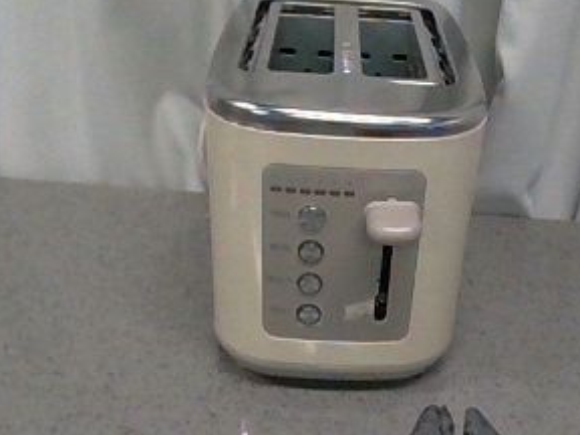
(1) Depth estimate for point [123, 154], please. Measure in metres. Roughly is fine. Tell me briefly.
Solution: It's 0.73 m away.
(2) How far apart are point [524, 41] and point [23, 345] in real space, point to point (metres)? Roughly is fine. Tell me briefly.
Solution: approx 0.42 m
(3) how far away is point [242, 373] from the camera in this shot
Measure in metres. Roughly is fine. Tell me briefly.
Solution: Close to 0.51 m.
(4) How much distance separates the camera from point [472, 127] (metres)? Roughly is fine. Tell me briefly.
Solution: Looks like 0.42 m.
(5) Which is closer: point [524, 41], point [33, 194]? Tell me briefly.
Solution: Point [524, 41] sits closer.
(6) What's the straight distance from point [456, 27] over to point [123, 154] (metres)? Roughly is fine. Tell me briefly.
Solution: Around 0.33 m.
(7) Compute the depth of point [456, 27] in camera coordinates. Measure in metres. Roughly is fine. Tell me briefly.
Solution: 0.55 m.
